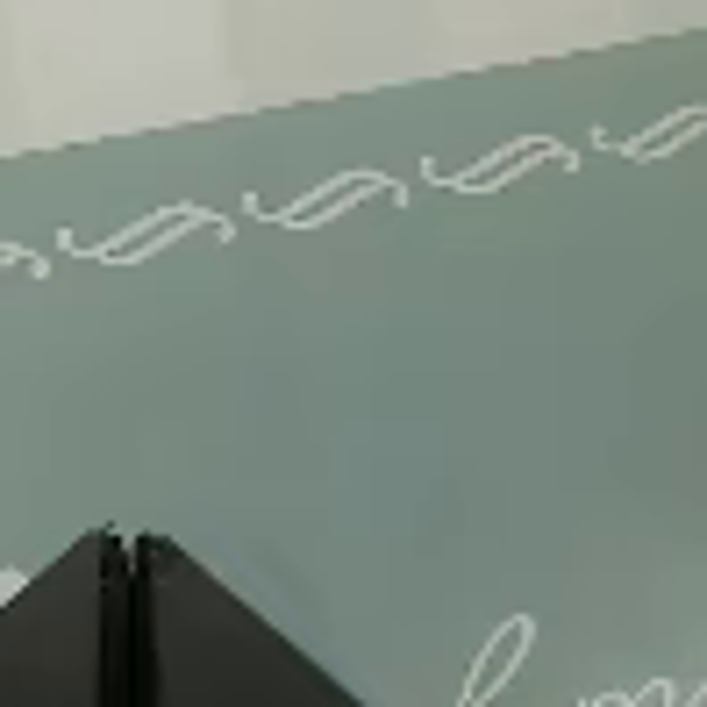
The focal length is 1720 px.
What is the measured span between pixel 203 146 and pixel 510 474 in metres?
0.092

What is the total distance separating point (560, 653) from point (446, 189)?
0.101 m

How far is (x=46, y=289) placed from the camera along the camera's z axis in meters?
0.305

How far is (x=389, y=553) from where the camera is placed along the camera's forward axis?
340 mm

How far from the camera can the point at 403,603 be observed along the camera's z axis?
0.344 metres

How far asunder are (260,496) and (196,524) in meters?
0.014

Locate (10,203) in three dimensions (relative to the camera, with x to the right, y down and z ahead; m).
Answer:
(-0.060, -0.027, 0.299)

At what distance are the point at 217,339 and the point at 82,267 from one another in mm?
29

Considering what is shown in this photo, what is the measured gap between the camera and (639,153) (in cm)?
34.0

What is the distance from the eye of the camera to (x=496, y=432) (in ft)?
1.124

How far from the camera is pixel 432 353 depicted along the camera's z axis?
33.4cm

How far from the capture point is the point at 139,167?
1.004 feet

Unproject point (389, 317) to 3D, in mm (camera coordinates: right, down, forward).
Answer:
(7, -7, 329)

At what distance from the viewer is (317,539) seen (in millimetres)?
334

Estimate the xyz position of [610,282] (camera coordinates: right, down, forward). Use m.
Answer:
(0.050, -0.014, 0.344)

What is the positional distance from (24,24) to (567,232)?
0.113 m

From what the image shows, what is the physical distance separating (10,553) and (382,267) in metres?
0.088

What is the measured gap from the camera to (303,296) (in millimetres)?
322
